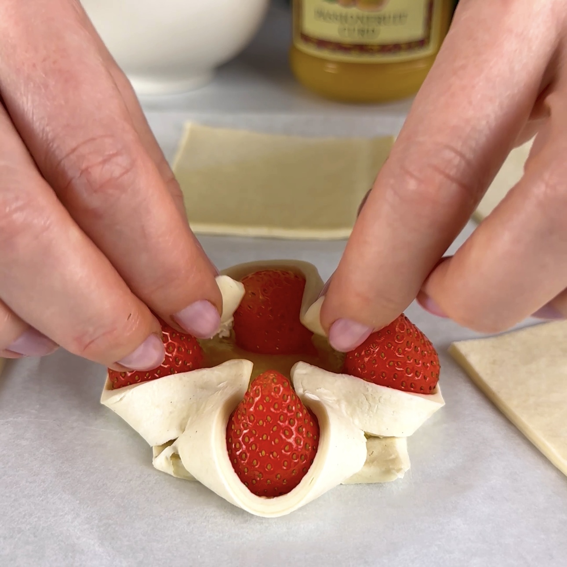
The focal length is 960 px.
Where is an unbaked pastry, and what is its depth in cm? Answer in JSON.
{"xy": [322, 390], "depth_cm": 22.1}
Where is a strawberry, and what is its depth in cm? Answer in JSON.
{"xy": [271, 437], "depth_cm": 20.2}
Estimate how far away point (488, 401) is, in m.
0.236
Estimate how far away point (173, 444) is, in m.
0.217
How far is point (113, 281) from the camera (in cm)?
18.8
